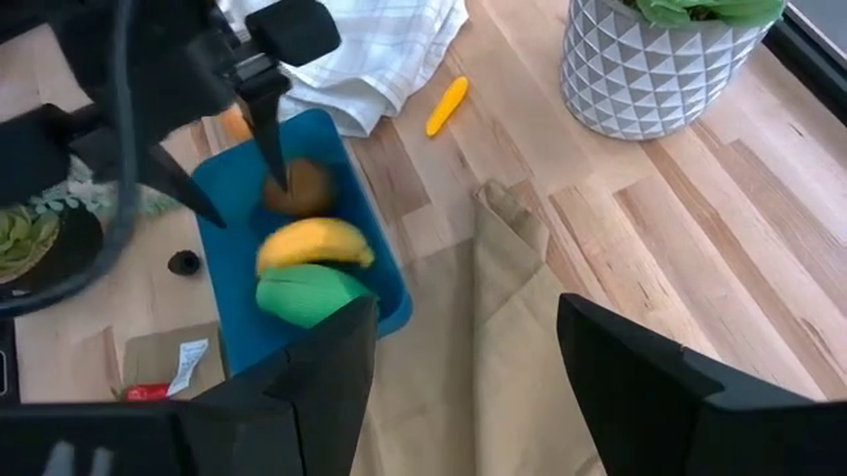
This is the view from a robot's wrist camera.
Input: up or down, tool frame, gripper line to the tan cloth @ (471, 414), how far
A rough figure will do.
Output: 17 cm down.
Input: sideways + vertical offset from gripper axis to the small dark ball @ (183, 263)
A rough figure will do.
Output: 23 cm left, then 10 cm down.
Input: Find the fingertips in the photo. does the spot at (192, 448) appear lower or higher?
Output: Lower.
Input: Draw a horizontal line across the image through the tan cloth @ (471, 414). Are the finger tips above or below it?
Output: Above.
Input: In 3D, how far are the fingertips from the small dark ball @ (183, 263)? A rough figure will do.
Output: 35 cm.
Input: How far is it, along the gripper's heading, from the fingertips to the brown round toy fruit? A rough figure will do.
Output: 24 cm.
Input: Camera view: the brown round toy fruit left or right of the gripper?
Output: Left.
